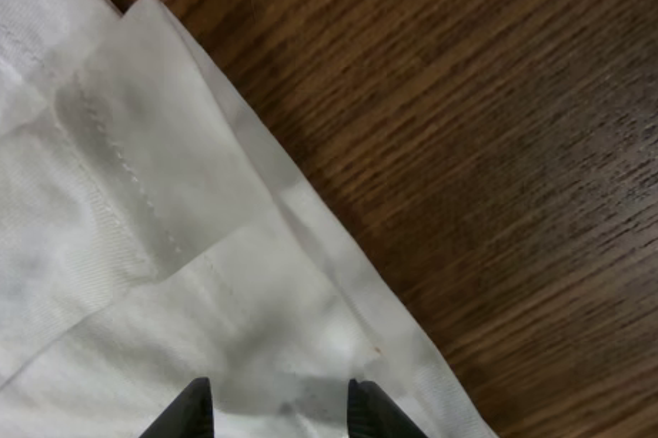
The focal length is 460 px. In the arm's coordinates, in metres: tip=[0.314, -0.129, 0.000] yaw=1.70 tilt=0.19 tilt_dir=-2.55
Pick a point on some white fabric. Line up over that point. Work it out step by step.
White fabric: pixel (100, 253)
Spot straight below the gripper: (294, 376)
Error right in the picture ~ -0.042 m
Error up in the picture ~ 0.028 m
Picture right, in the arm's axes = (cos(yaw), sin(yaw)) = (cos(1.70), sin(1.70)) = (-0.129, 0.992)
Picture up, in the arm's axes = (-sin(yaw), cos(yaw)) = (-0.992, -0.129)
Move = error right * picture right + error up * picture up = -0.042 * (-0.129, 0.992) + 0.028 * (-0.992, -0.129) = (-0.022, -0.045) m
Target = tip + move = (0.314, -0.129) + (-0.022, -0.045) = (0.292, -0.174) m
Length of the move = sqrt((-0.022)**2 + (-0.045)**2) = 0.050 m
Lined up already (within 0.02 m)? 0.050 >= 0.02, so no
